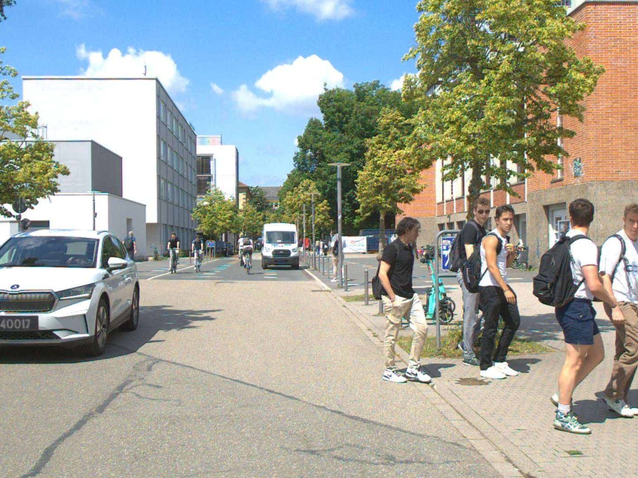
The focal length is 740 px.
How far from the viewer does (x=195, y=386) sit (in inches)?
303

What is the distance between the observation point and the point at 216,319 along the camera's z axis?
46.7 feet

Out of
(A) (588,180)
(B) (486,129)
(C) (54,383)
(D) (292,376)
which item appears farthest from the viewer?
(A) (588,180)

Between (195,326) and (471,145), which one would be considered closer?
(471,145)

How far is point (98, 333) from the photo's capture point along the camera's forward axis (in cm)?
929

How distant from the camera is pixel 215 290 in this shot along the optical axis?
22.1m

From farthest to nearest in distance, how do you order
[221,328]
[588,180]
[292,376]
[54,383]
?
[588,180] > [221,328] > [292,376] > [54,383]

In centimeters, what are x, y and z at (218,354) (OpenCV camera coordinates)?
(-138, 150, 999)

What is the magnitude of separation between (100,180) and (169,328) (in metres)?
42.8

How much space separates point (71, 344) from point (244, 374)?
2258mm

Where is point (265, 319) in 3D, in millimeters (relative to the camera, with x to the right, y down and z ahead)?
(-1038, 1498, 14289)

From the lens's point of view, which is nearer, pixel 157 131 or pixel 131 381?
pixel 131 381

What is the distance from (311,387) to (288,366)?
1.33 m

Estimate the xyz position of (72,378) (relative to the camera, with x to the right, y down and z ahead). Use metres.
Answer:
(-2.74, 1.49, 8.11)

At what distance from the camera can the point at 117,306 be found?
411 inches

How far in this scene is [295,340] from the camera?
11405mm

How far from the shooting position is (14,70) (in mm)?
29978

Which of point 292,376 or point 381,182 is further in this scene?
point 381,182

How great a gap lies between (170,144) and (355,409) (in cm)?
7358

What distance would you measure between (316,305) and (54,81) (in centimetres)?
5718

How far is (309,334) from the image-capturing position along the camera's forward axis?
12.1 m

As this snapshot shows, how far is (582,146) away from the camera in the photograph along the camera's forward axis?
26.0 metres

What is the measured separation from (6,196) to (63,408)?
85.6 ft
